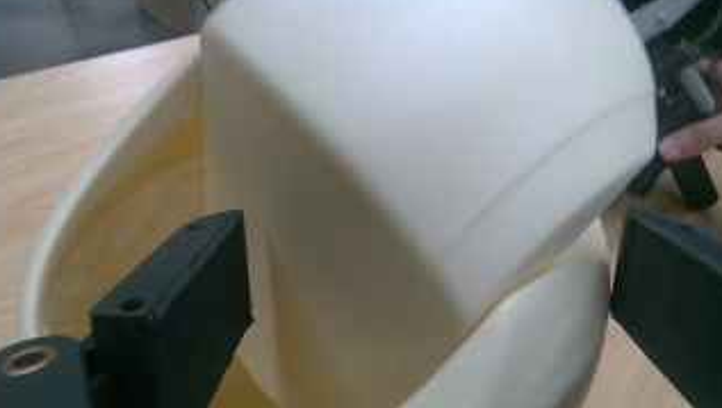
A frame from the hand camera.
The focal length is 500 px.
[request] How far is the tilted lid at (x=422, y=142) from me, looking through this camera? Round it.
[reply] 9 centimetres
[request] What depth does the camera see pixel (x=153, y=28) at? Round it.
[reply] 191 centimetres
[request] Which is the closer of the two, pixel (x=14, y=194) or pixel (x=297, y=60)?
[reply] pixel (x=297, y=60)
[request] Estimate the camera's range to pixel (x=324, y=238). Round it.
[reply] 10 centimetres
